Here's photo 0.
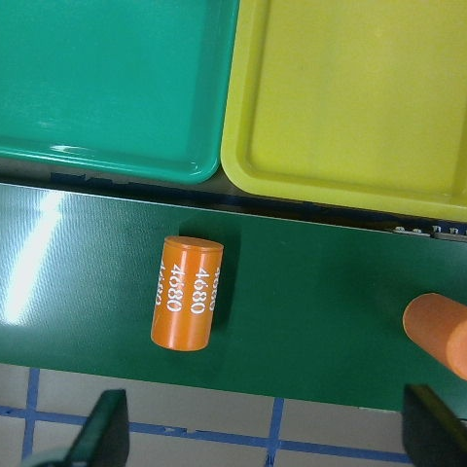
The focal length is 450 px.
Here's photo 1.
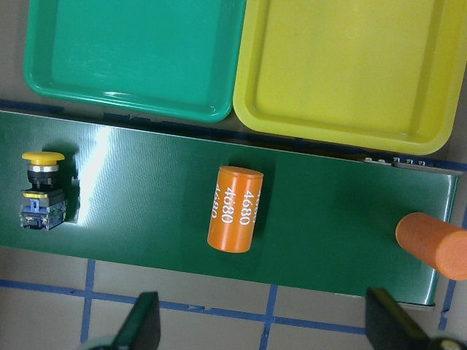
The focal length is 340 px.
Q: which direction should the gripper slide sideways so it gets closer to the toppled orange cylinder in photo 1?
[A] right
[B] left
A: [A]
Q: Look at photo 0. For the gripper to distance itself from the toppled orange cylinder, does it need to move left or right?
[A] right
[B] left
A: [B]
